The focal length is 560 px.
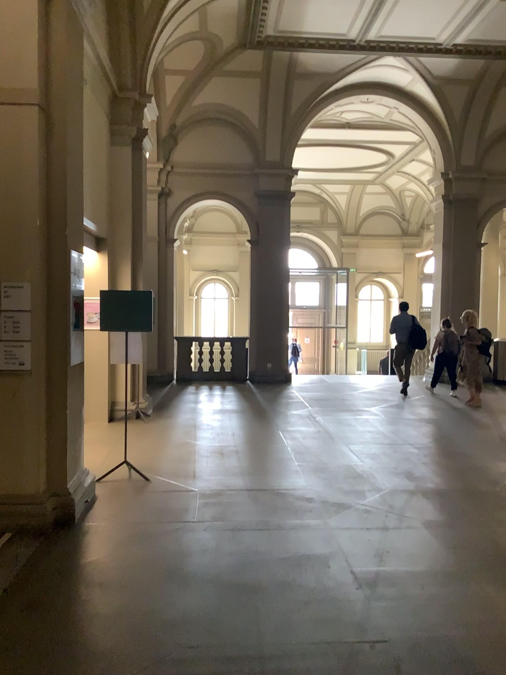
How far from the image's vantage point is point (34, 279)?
414cm

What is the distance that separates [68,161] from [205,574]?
10.3 ft

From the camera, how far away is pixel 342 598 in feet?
10.5

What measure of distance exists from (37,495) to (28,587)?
3.63 ft

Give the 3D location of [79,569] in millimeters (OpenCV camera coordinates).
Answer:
(-1072, 1484, 3473)

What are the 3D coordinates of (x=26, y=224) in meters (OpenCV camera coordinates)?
(-1.65, -0.77, 4.09)

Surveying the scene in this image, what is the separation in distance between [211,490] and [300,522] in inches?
38.2

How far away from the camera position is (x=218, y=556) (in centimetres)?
369

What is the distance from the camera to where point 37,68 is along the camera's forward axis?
409 centimetres

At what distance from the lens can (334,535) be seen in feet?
13.3

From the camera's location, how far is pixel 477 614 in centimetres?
304

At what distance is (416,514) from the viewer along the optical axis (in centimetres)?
444

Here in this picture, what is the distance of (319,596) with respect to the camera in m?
3.21

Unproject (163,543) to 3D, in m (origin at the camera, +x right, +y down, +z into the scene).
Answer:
(-0.61, 1.47, 3.87)

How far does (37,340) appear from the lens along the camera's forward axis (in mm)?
4180

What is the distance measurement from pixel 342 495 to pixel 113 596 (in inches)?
89.8
